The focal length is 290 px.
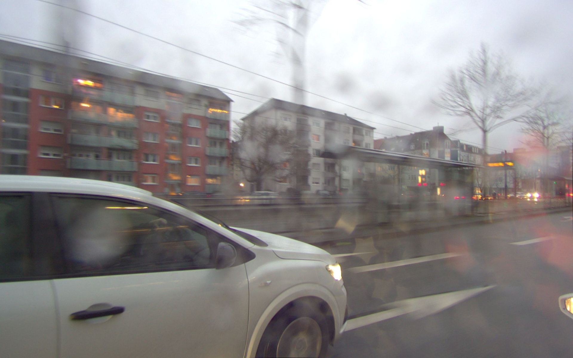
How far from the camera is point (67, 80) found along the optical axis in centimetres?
491

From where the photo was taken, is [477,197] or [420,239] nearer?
[420,239]

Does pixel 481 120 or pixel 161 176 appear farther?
pixel 161 176

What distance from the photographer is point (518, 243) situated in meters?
7.95

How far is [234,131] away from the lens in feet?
157

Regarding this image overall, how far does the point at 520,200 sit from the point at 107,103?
4271 centimetres

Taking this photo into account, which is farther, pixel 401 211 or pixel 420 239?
pixel 401 211

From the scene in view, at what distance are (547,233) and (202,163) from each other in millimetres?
39045

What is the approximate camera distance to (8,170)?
98.6ft

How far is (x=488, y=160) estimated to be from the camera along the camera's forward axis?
787 inches

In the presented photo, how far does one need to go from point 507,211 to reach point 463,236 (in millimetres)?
10019

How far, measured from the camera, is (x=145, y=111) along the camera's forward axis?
38205 millimetres

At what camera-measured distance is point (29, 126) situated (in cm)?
3101

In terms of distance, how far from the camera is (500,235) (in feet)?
28.9

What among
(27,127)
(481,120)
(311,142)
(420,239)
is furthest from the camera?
(311,142)

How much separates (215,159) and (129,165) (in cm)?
1188

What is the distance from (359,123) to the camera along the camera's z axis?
208 feet

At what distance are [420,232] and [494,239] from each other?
191 cm

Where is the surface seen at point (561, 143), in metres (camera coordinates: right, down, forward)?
(30.80, -4.03, 33.19)

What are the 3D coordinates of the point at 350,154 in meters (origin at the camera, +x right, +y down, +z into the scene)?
(2.36, -1.00, 11.30)

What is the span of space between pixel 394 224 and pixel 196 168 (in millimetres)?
36165

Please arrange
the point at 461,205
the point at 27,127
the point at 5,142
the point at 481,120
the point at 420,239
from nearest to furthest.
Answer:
1. the point at 420,239
2. the point at 461,205
3. the point at 481,120
4. the point at 5,142
5. the point at 27,127

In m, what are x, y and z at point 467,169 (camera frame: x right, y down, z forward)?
(8.80, -0.56, 14.46)
